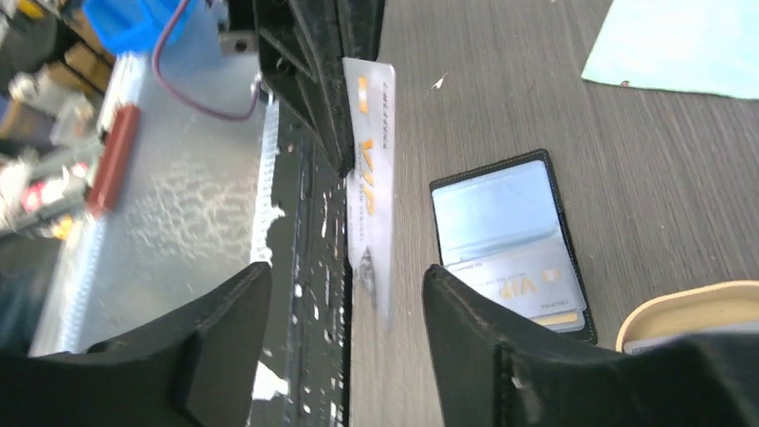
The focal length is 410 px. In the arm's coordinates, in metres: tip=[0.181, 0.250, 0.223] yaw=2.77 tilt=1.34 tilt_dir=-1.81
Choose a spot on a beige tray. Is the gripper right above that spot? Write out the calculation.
Beige tray: at (721, 304)
Going straight down, the gripper lands at: (476, 346)
Gap right in the image ≈ 0.153 m
Gap up in the image ≈ 0.012 m
Image right, in the arm's axes = (cos(yaw), sin(yaw)) = (cos(2.77), sin(2.77)) = (-0.932, 0.363)
Image up, in the arm's axes = (-sin(yaw), cos(yaw)) = (-0.363, -0.932)
Move = gap right × image right + gap up × image up = 0.153 × (-0.932, 0.363) + 0.012 × (-0.363, -0.932) = (-0.147, 0.044) m
Goal = tip + move = (0.181, 0.250) + (-0.147, 0.044) = (0.034, 0.294) m
Distance to move = √((-0.147)² + 0.044²) = 0.153 m
Lined up (within 0.02 m)? 0.153 ≥ 0.02, so no
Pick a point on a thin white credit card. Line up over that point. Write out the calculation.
Thin white credit card: at (369, 75)
Going straight down, the gripper lands at: (476, 346)
Gap right in the image ≈ 0.026 m (as if seen from straight overhead; perspective puts the point's pixel left of the landing spot)
Gap up in the image ≈ 0.057 m
Image right, in the arm's axes = (cos(yaw), sin(yaw)) = (cos(2.77), sin(2.77)) = (-0.932, 0.363)
Image up, in the arm's axes = (-sin(yaw), cos(yaw)) = (-0.363, -0.932)
Move = gap right × image right + gap up × image up = 0.026 × (-0.932, 0.363) + 0.057 × (-0.363, -0.932) = (-0.045, -0.044) m
Goal = tip + move = (0.181, 0.250) + (-0.045, -0.044) = (0.136, 0.206) m
Distance to move = √((-0.045)² + (-0.044)²) = 0.063 m
Lined up to begin with (within 0.02 m)? 0.063 ≥ 0.02, so no
